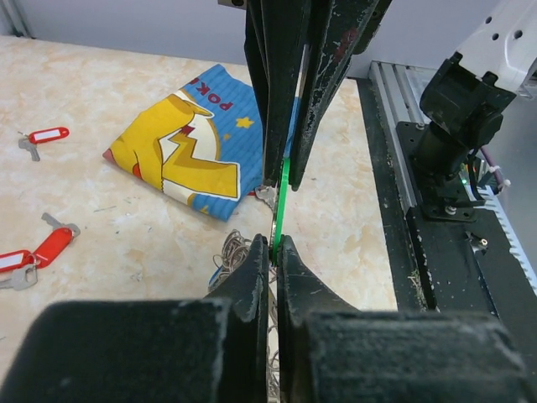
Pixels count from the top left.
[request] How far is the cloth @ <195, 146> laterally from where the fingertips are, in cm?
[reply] 10.4 centimeters to the left
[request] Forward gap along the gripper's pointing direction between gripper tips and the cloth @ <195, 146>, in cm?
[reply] 24.7 centimeters
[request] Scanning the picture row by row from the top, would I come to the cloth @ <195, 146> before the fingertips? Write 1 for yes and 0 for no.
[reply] 1
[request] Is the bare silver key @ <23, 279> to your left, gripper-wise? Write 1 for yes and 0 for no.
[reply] 1
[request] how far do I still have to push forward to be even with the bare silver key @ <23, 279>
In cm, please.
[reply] 6.0 centimeters
